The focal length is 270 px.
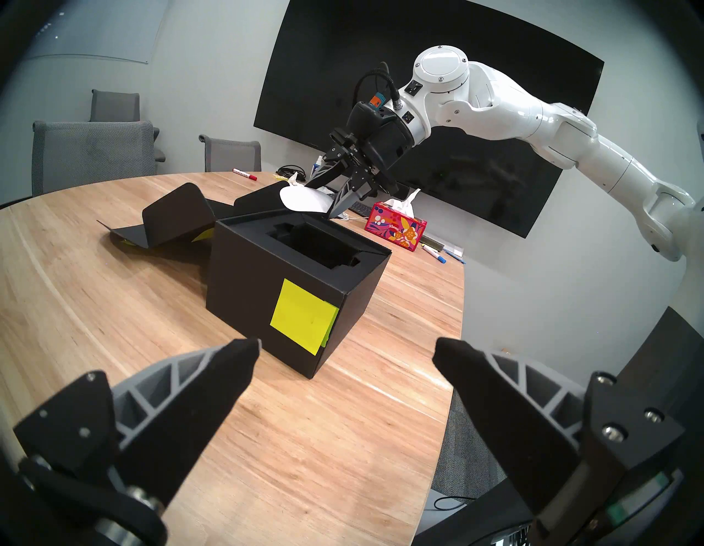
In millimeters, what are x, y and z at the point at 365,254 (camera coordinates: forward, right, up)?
(460, 27, 29)

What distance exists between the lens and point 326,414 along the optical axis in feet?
1.096

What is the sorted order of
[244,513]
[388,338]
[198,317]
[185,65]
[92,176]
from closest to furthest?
[244,513]
[198,317]
[388,338]
[92,176]
[185,65]

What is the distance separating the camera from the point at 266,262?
34.6 cm

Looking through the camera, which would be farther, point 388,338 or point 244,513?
point 388,338

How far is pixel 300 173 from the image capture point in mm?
1524

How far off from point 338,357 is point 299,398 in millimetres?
107

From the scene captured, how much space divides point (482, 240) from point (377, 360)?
122.1 cm

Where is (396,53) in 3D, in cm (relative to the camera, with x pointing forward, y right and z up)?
(118.9, 23.4, 107.8)

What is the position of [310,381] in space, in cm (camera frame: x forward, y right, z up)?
(37.1, -5.6, -15.7)

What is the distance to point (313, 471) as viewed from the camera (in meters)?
0.266

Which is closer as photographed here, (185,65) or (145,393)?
(145,393)

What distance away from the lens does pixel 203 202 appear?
353 mm

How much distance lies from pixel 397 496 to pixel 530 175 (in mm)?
1360

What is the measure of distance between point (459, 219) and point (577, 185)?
0.613 m

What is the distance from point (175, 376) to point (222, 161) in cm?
139.1

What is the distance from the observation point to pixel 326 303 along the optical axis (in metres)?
0.326

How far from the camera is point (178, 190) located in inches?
14.13

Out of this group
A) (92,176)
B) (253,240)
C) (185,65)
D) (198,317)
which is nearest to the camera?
(253,240)

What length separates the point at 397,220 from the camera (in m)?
1.075

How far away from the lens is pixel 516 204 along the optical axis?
120.0 cm

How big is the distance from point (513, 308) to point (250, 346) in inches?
67.56

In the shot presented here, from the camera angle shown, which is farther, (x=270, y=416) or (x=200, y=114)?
(x=200, y=114)
